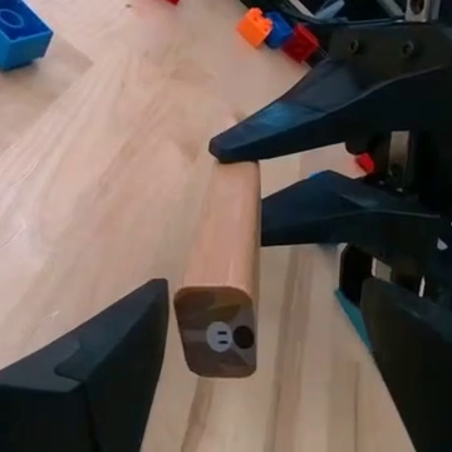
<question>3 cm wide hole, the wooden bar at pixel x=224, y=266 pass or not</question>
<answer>Yes.</answer>
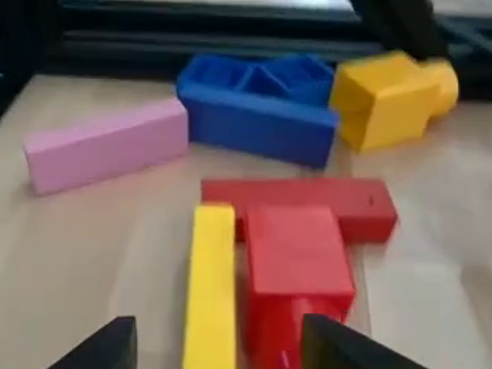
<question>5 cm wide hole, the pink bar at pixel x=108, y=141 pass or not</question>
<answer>Yes.</answer>
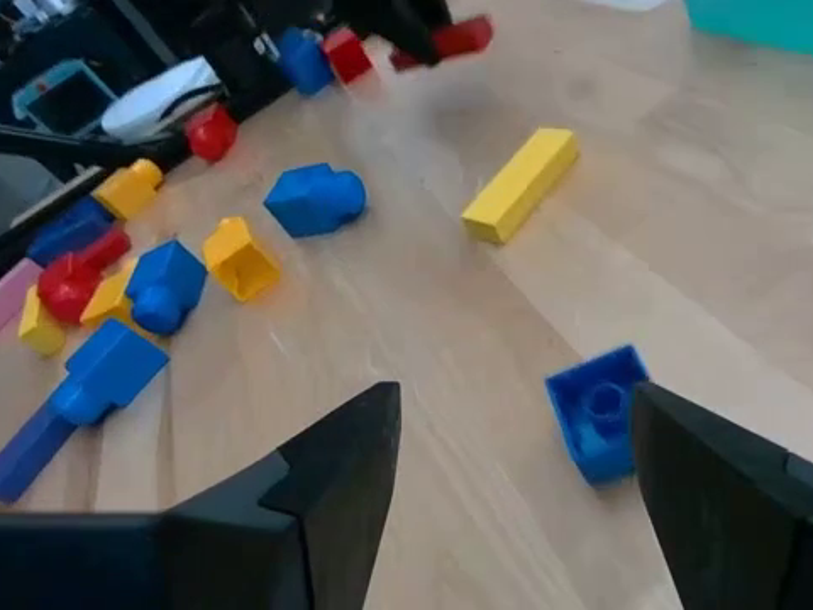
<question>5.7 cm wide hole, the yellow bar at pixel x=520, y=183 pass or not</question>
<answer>Yes.</answer>
